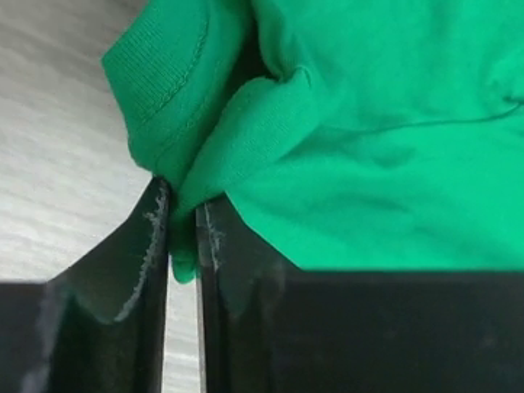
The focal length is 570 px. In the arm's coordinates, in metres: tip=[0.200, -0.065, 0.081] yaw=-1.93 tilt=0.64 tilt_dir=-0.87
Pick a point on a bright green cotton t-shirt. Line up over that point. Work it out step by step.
Bright green cotton t-shirt: at (392, 47)
Going straight down, the gripper lands at: (168, 167)
Gap right in the image ~ 0.105 m
Gap up in the image ~ 0.020 m
Image right, in the arm's axes = (cos(yaw), sin(yaw)) = (cos(-1.93), sin(-1.93)) = (-0.352, -0.936)
Image up, in the arm's axes = (-sin(yaw), cos(yaw)) = (0.936, -0.352)
Move = gap right * image right + gap up * image up = 0.105 * (-0.352, -0.936) + 0.020 * (0.936, -0.352) = (-0.018, -0.105) m
Goal = tip + move = (0.200, -0.065) + (-0.018, -0.105) = (0.182, -0.170) m
Length of the move = sqrt((-0.018)**2 + (-0.105)**2) = 0.107 m
Lined up before moving (within 0.02 m)? 0.107 >= 0.02, so no
